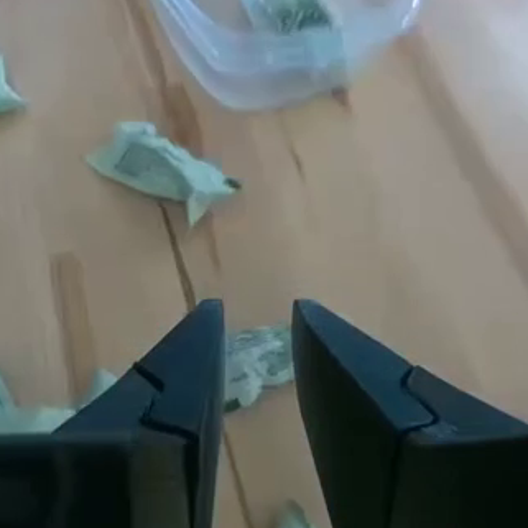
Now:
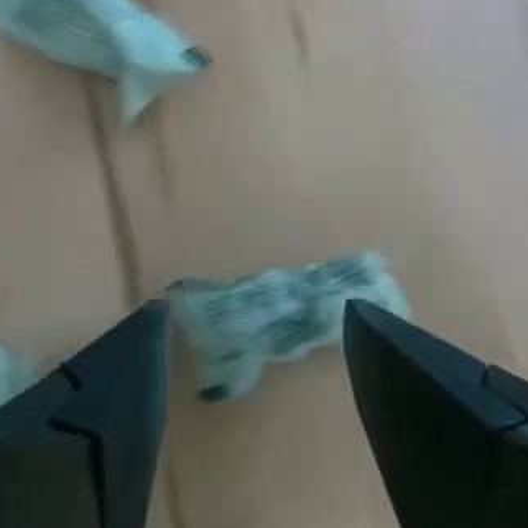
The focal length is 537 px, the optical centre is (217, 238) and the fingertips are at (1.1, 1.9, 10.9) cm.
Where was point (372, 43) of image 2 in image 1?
[349, 168]
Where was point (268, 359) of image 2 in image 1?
[264, 381]
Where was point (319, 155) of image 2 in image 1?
[319, 242]
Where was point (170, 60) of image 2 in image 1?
[217, 186]
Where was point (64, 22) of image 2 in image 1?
[150, 168]
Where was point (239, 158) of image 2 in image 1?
[265, 247]
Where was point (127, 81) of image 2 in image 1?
[191, 201]
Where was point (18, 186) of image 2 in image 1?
[121, 272]
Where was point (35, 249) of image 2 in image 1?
[133, 312]
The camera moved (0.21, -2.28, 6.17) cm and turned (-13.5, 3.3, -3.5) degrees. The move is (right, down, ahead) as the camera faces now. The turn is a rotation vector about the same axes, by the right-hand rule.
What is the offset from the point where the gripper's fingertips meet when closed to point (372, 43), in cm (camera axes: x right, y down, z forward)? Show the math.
Same point in image 1: (349, 168)
Lens distortion: small
Without the rotation = (349, 168) rotated by (13.5, -3.3, 3.5) degrees = (331, 42)
Shift in x = 331 - 372 = -41 px
Pixels from centre = 331 - 217 = 114 px
Depth = (focal length × move right - pixels from centre × move ahead) / shift = (537 × 0.21 - 114 × 6.17) / (-41) = (112.77 - 703.38) / (-41) = -590.61 / (-41) = 14.4 cm
Right of the camera = (x - centre x) × depth / focal length = (372 - 217) × 14.4 / 537 = 4.2 cm
Down from the camera = (y - centre y) × depth / focal length = (43 - 238) × 14.4 / 537 = -5.2 cm
From the fingertips = (right, down, depth) - fingertips = (4.2, -5.2, 14.4) - (1.1, 1.9, 10.9) = (3.1, -7.1, 3.5) cm
Between the fingers? no
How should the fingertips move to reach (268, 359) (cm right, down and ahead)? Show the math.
Same point in image 1: (264, 381)
Lens distortion: small
Without the rotation = (264, 381) rotated by (13.5, -3.3, 3.5) degrees = (227, 253)
Shift in y = 253 - 359 = -106 px
Pixels from centre = 253 - 238 = 15 px
Depth = (focal length × move down - pixels from centre × move ahead) / shift = (537 × (-2.28) - 15 × 6.17) / (-106) = (-1224.36 - 92.55) / (-106) = -1316.91 / (-106) = 12.4 cm
Right of the camera = (x - centre x) × depth / focal length = (268 - 217) × 12.4 / 537 = 1.2 cm
Down from the camera = (y - centre y) × depth / focal length = (359 - 238) × 12.4 / 537 = 2.8 cm
From the fingertips = (right, down, depth) - fingertips = (1.2, 2.8, 12.4) - (1.1, 1.9, 10.9) = (0.1, 0.9, 1.5) cm
Between the fingers? maybe
